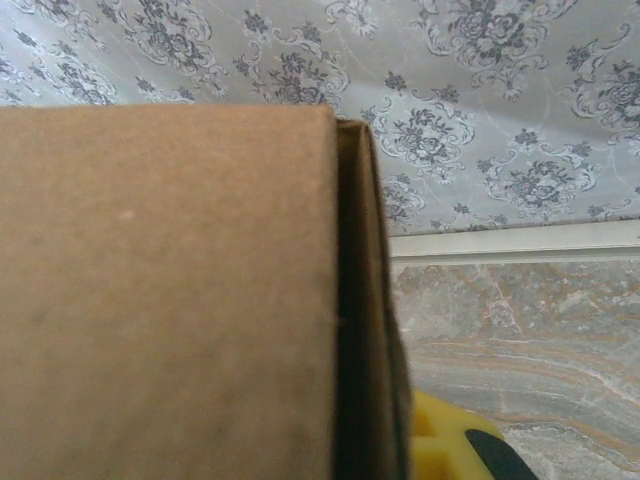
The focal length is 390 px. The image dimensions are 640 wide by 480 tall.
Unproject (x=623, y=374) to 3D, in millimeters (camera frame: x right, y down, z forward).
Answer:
(168, 75, 215)

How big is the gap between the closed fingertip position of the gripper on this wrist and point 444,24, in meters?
0.182

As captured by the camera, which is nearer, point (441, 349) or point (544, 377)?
point (544, 377)

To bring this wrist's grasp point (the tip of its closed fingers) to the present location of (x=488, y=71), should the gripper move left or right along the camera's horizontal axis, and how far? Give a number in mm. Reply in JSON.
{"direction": "right", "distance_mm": 87}

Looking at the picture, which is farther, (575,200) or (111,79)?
(111,79)

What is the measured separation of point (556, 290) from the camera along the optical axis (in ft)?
0.843

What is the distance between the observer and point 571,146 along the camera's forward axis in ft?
0.760

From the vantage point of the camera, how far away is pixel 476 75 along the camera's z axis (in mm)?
209

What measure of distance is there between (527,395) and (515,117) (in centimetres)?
16.6

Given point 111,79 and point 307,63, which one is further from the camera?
point 111,79

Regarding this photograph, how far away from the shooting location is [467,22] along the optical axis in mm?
186

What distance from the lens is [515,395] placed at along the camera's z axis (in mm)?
238

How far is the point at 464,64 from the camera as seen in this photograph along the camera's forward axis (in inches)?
8.08

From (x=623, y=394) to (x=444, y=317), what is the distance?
0.364 feet

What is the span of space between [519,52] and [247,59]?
154mm

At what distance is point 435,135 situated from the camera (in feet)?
0.833

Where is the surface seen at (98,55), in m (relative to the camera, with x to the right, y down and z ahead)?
(-0.157, -0.131, 0.273)

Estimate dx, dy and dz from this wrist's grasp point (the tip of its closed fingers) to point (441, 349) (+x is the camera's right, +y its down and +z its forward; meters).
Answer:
(0.085, 0.043, 0.186)

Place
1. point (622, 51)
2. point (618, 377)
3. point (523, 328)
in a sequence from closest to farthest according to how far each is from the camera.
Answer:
point (622, 51)
point (618, 377)
point (523, 328)

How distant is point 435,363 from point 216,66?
25.1cm

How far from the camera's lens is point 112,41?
0.847ft

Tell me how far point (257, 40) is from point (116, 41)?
10.4cm

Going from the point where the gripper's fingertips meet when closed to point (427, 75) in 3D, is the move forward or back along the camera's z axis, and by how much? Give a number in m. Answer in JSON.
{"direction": "forward", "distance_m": 0.124}

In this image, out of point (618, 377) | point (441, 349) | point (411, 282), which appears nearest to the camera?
point (618, 377)

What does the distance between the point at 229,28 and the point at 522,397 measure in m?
0.281

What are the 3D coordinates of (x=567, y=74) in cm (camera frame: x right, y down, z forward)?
(12.4, -8.4, 19.5)

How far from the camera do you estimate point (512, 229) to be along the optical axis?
30.6 centimetres
